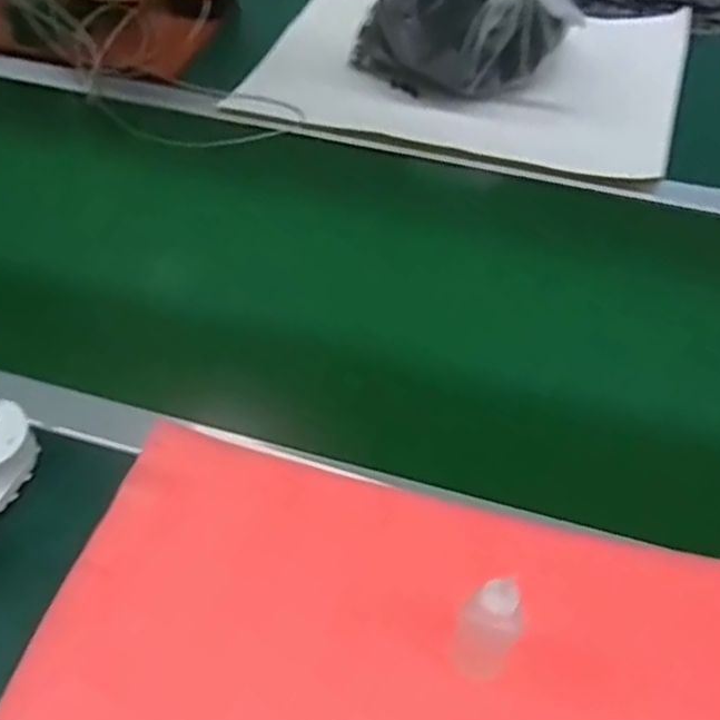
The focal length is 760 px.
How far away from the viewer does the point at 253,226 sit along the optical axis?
1.158m

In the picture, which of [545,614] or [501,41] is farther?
[501,41]

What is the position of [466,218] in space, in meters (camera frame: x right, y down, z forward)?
(0.147, -0.184, 1.082)

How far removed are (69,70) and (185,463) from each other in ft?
2.070

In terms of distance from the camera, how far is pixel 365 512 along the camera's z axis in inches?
19.82

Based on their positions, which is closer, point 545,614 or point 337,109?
point 545,614

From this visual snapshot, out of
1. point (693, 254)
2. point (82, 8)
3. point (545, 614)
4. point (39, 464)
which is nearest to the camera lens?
point (545, 614)

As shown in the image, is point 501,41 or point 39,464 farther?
point 501,41

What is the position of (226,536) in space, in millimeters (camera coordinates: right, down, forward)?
(-90, 120, 497)

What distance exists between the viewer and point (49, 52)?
0.963m

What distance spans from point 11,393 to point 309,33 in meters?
0.619

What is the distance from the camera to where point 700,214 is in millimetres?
806

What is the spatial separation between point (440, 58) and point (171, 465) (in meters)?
0.572

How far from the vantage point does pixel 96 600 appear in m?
0.462

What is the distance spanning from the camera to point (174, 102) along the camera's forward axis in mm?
939

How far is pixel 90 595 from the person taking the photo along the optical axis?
1.519ft

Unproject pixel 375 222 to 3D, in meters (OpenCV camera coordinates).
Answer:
(0.024, -0.192, 1.156)

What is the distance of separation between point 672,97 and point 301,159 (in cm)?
47.2

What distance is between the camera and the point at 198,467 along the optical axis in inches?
20.56

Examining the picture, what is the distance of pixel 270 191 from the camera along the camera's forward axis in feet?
3.702

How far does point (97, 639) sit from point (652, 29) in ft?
3.125

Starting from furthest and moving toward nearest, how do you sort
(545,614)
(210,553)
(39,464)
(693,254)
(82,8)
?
(82,8) → (693,254) → (39,464) → (210,553) → (545,614)

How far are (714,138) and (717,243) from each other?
12.4cm
